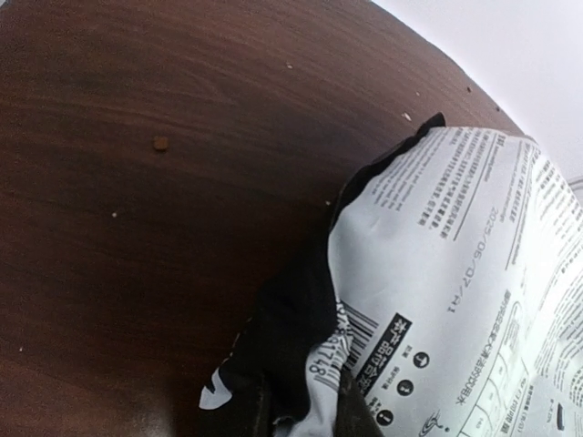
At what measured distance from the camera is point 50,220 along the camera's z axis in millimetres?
117

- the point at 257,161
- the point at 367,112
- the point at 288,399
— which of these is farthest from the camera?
the point at 367,112

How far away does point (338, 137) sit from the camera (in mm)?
216

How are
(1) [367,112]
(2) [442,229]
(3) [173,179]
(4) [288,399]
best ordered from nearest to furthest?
(4) [288,399], (2) [442,229], (3) [173,179], (1) [367,112]

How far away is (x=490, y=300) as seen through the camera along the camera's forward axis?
0.099m

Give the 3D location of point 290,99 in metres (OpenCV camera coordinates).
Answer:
(-0.007, -0.089, 0.202)

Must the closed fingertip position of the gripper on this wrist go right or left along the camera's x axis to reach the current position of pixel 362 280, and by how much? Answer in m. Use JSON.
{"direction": "right", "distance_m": 0.021}

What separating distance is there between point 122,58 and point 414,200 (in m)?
0.185

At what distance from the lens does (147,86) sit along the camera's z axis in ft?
0.503

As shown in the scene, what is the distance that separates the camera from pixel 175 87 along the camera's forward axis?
162mm

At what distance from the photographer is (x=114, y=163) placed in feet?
0.453

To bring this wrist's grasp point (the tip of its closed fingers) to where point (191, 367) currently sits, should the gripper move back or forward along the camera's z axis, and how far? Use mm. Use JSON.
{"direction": "forward", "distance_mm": 44}

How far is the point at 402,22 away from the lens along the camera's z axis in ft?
1.066

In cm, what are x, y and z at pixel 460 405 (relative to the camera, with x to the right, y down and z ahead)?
(5.6, 6.2, 8.5)

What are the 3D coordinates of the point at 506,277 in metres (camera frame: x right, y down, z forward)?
(0.084, 0.020, 0.104)

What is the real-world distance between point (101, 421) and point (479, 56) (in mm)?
601

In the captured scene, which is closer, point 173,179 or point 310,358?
point 310,358

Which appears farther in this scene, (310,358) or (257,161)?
(257,161)

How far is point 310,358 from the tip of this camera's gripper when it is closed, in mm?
21

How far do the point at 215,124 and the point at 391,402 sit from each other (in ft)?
0.546

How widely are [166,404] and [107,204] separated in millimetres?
105

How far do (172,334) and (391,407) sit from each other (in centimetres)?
10.6

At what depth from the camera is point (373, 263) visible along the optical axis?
108 millimetres

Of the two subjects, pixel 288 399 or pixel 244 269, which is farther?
pixel 244 269

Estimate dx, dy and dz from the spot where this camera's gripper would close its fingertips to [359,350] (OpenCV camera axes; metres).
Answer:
(0.019, -0.012, 0.002)

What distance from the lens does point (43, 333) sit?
105mm

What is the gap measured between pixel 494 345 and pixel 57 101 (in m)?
0.240
